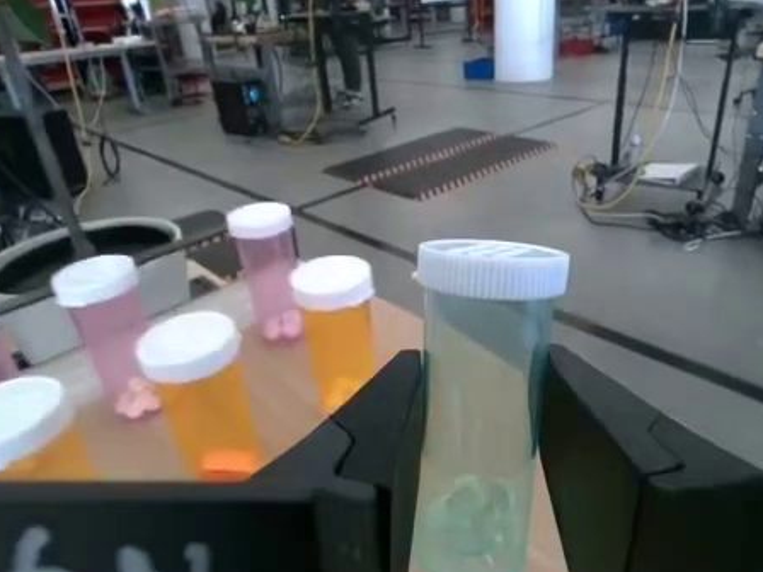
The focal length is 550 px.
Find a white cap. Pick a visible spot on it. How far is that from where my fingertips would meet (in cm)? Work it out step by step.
Where the fingertips would meet: at (473, 371), depth: about 10.9 cm
White cap: at (494, 269), depth: about 9.1 cm
Forward = object depth - fingertip depth = 9.1 - 10.9 = -1.8 cm
Right of the fingertips: about 0.2 cm
Down from the fingertips: about -2.0 cm
Distance = sqrt(forward^2 + right^2 + down^2) = sqrt((-1.8)^2 + 0.2^2 + (-2.0)^2) = 2.7 cm
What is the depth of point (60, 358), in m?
0.25
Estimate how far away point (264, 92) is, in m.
4.59
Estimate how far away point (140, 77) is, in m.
5.61
